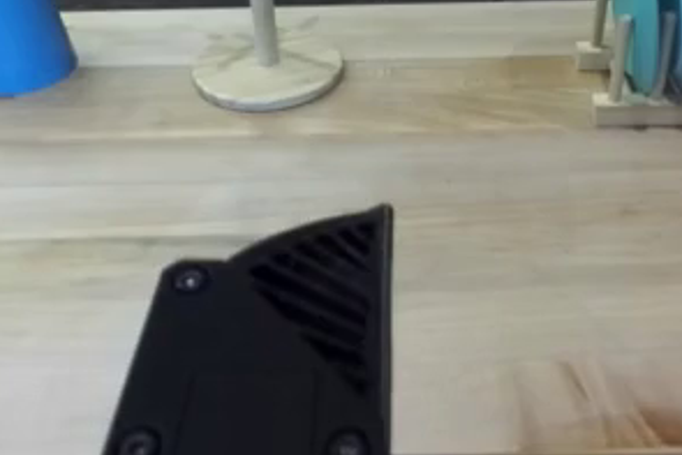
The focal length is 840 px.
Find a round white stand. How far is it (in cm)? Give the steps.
Pixel: (250, 86)
Edges: (196, 82), (342, 65)
Apparent span = √((342 - 196)² + (82 - 65)²) = 147 px
Real span ≈ 9.8 cm
Depth = focal length × real span / apparent span = 840 × 9.8 / 147 = 56.0 cm
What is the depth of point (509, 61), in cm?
59.0
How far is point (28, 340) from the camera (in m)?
0.39
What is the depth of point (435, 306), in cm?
40.2
